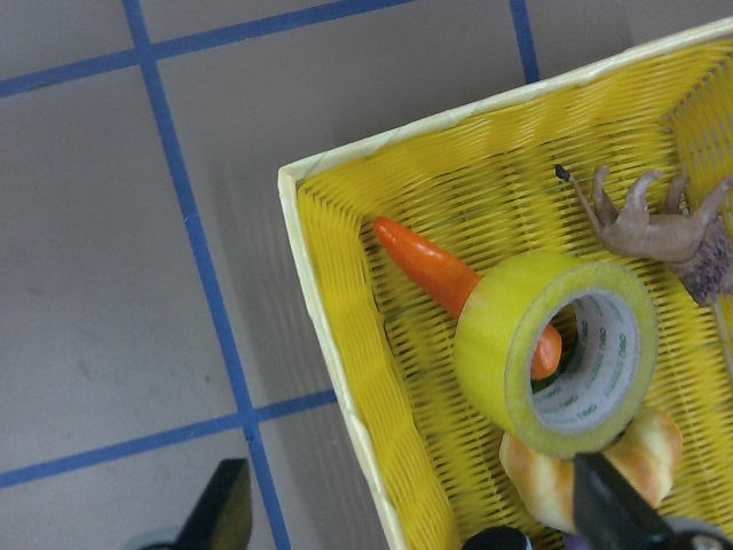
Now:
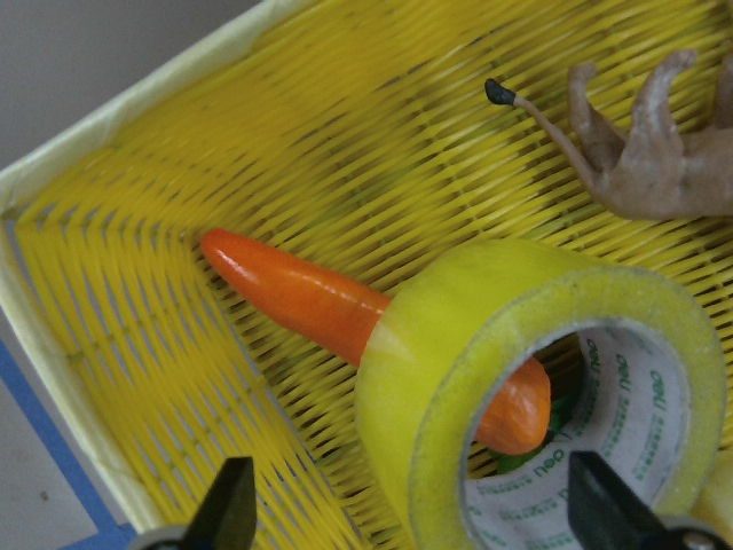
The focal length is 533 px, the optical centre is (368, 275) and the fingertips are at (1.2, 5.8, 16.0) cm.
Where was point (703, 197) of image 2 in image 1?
[656, 247]
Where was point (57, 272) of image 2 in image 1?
[310, 220]
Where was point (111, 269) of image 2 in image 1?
[329, 227]
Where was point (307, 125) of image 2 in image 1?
[447, 169]
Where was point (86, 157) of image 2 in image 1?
[353, 160]
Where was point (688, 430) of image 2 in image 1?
[637, 367]
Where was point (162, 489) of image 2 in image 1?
[346, 358]
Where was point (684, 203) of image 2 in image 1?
[646, 248]
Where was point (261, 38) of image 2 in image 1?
[463, 120]
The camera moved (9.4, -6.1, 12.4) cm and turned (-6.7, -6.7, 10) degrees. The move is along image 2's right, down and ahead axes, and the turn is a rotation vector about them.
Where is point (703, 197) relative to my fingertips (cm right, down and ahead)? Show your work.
In image 1: (656, 247)
Lens distortion: small
With the camera's turn undone = (656, 247) rotated by (6.7, 6.7, -10) degrees = (733, 119)
Shift in y = 119 - 197 = -78 px
Pixels from centre = 119 - 275 = -156 px
Depth = (focal length * move down - pixels from centre * move ahead) / shift = (533 * (-6.1) - (-156) * 12.4) / (-78) = (-3251.3 - (-1934.4)) / (-78) = -1316.9 / (-78) = 16.9 cm
Right of the camera = (x - centre x) * depth / focal length = (703 - 368) * 16.9 / 533 = 10.6 cm
Down from the camera = (y - centre y) * depth / focal length = (197 - 275) * 16.9 / 533 = -2.5 cm
Offset = (right, down, depth) - fingertips = (10.6, -2.5, 16.9) - (1.2, 5.8, 16.0) = (9.4, -8.3, 0.9) cm
Between the fingers? no
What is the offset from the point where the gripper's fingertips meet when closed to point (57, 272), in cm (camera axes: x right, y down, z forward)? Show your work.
In image 1: (310, 220)
Lens distortion: small
With the camera's turn undone = (310, 220) rotated by (6.7, 6.7, -10) degrees = (358, 162)
Shift in x = 358 - 57 = 301 px
Pixels from centre = 358 - 368 = -10 px
Depth = (focal length * move right - pixels from centre * move ahead) / shift = (533 * 9.4 - (-10) * 12.4) / 301 = (5010.2 - (-124)) / 301 = 5134.2 / 301 = 17.1 cm
Right of the camera = (x - centre x) * depth / focal length = (57 - 368) * 17.1 / 533 = -10.0 cm
Down from the camera = (y - centre y) * depth / focal length = (272 - 275) * 17.1 / 533 = -0.1 cm
Offset = (right, down, depth) - fingertips = (-10.0, -0.1, 17.1) - (1.2, 5.8, 16.0) = (-11.2, -5.9, 1.1) cm
Between the fingers? no
